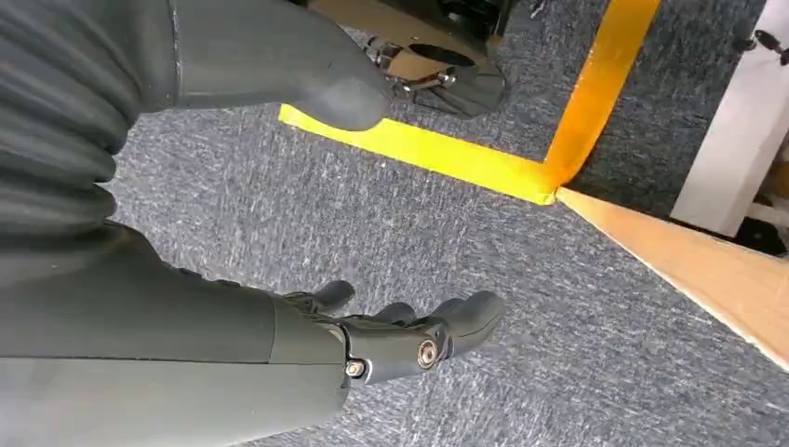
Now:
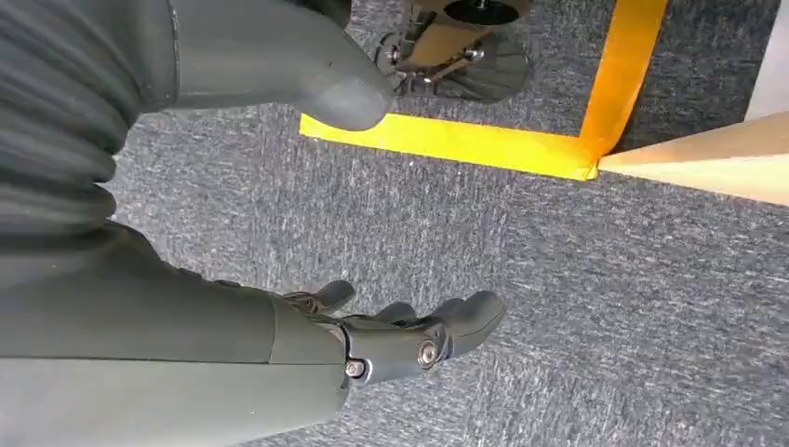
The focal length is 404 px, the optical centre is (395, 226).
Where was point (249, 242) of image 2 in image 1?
[216, 219]
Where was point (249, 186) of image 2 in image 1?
[222, 164]
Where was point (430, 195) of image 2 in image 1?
[397, 197]
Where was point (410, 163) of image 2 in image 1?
[382, 164]
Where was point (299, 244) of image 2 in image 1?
[265, 227]
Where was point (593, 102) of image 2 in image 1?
[559, 133]
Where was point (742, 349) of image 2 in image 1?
[659, 377]
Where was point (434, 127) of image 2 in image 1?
[410, 133]
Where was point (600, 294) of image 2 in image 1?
[542, 313]
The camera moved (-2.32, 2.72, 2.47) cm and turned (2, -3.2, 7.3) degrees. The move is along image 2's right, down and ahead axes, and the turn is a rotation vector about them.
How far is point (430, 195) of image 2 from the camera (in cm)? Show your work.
Same point in image 1: (397, 197)
Lens distortion: small
With the camera's turn undone = (397, 197) rotated by (-2, 3.2, -7.3) degrees = (417, 210)
Parallax in y = 210 - 195 = 15 px
Pixels from centre = 210 - 226 = -16 px
Depth = (focal length · move down - pixels from centre · move ahead) / parallax = (404 · 2.72 - (-16) · 2.47) / 15 = (1098.88 - (-39.52)) / 15 = 1138.4 / 15 = 75.9 cm
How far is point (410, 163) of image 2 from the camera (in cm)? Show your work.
Same point in image 1: (382, 164)
Lens distortion: small
With the camera's turn undone = (382, 164) rotated by (-2, 3.2, -7.3) degrees = (398, 179)
Parallax in y = 179 - 163 = 16 px
Pixels from centre = 179 - 226 = -47 px
Depth = (focal length · move down - pixels from centre · move ahead) / parallax = (404 · 2.72 - (-47) · 2.47) / 16 = (1098.88 - (-116.09)) / 16 = 1214.97 / 16 = 75.9 cm
